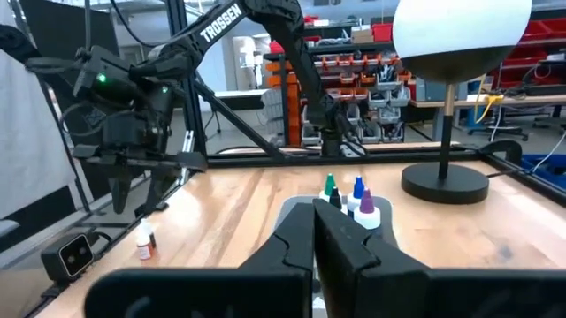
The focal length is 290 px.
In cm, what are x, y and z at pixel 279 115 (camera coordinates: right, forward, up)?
(-4.4, 282.9, 44.7)

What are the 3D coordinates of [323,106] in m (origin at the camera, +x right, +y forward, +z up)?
(0.092, 0.679, 0.128)

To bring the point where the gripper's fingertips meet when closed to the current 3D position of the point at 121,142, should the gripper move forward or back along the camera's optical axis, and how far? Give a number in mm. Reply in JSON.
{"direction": "forward", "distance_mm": 262}

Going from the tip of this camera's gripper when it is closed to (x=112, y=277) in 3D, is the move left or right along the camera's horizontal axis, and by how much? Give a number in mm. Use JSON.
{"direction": "left", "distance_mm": 32}

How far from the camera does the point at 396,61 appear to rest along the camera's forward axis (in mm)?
2091

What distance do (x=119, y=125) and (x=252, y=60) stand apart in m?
4.527

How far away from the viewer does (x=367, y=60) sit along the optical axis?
214.1 centimetres

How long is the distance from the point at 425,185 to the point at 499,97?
2024mm

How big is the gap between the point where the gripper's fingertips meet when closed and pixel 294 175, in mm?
582

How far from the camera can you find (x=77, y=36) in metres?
2.220

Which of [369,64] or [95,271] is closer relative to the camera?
[95,271]

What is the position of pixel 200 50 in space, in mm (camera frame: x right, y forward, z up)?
(-138, 472, 181)

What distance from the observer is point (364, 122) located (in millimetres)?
2291

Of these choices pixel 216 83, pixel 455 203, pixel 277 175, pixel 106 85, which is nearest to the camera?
pixel 106 85

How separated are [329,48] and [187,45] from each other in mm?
1925

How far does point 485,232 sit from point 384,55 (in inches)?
77.30

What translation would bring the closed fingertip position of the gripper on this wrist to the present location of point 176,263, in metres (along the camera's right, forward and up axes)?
(-0.161, 0.289, -0.125)

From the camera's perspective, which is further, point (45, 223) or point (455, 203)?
point (45, 223)

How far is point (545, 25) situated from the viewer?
3.362 meters

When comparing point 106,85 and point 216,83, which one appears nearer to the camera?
point 106,85

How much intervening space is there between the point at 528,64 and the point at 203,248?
4.364 meters

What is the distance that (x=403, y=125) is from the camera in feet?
7.310

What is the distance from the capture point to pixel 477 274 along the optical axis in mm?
36

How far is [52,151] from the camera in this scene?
2246 mm

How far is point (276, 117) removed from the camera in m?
2.862

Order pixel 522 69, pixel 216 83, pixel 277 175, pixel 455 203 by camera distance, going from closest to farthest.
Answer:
pixel 455 203
pixel 277 175
pixel 522 69
pixel 216 83

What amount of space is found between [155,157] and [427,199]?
466 millimetres
